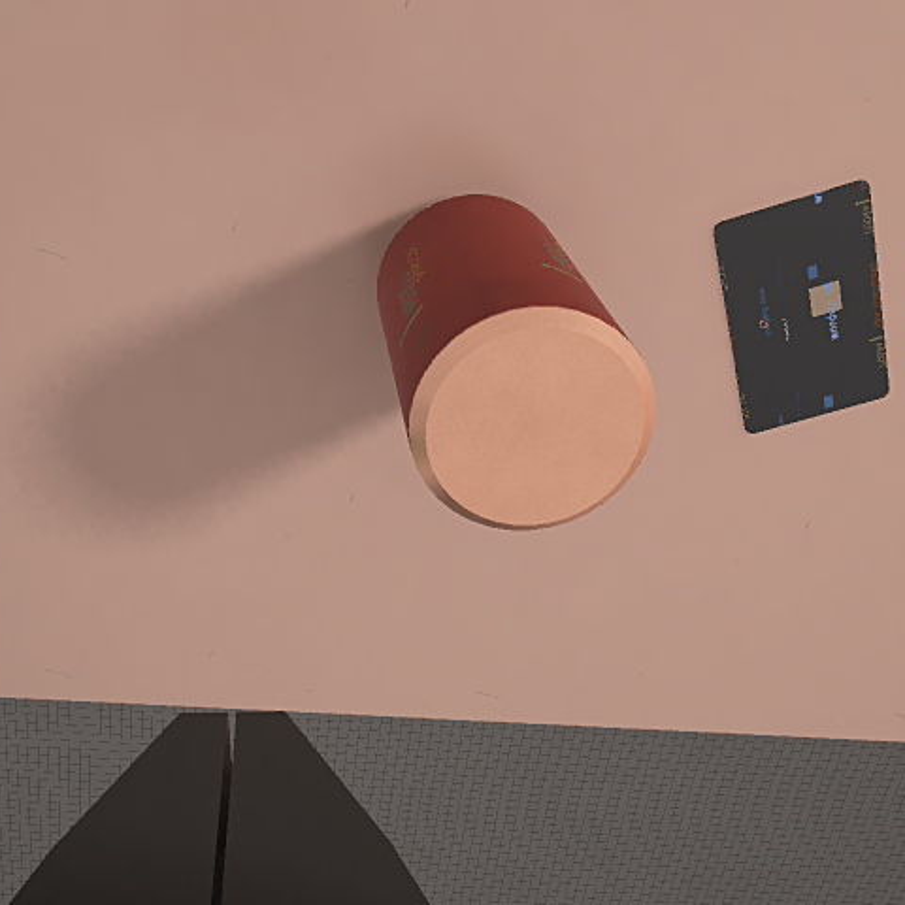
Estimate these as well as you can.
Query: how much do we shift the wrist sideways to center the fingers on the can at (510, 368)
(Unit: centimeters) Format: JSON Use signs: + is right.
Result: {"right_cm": 6.3}
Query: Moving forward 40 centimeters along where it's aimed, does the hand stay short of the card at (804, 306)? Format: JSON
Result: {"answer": false}
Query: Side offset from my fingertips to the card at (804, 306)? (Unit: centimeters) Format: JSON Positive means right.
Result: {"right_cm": 19.1}
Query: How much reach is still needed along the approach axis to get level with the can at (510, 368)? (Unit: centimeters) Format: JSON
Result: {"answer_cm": 16.7}
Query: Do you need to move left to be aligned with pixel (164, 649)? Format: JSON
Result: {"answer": true}
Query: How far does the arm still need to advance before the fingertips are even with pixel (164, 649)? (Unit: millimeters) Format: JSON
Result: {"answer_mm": 289}
